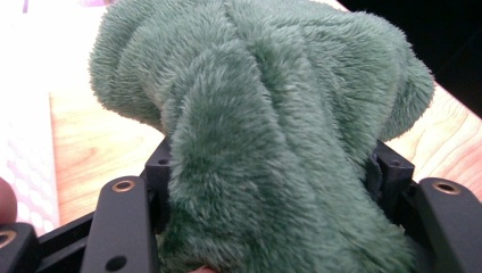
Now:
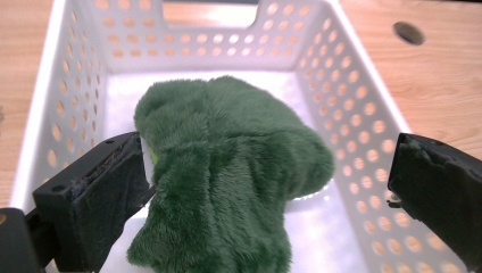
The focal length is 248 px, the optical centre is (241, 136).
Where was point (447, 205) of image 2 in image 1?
on the gripper
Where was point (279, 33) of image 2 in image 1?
out of view
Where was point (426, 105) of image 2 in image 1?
hidden
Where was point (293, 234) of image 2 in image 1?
out of view
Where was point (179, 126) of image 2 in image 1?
moved
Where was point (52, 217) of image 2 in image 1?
on the gripper
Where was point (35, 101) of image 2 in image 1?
out of view
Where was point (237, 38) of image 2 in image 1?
out of view
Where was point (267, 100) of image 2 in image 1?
out of view
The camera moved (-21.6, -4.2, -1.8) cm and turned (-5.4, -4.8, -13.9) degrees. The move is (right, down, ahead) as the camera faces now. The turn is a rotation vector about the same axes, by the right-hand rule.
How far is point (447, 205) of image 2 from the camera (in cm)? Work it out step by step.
Match in image 1: it moves with the camera, so can't triangulate
Depth ≈ 7.0 cm
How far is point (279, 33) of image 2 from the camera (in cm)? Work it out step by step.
Match in image 1: out of view, so can't triangulate
Depth ≈ 23.5 cm
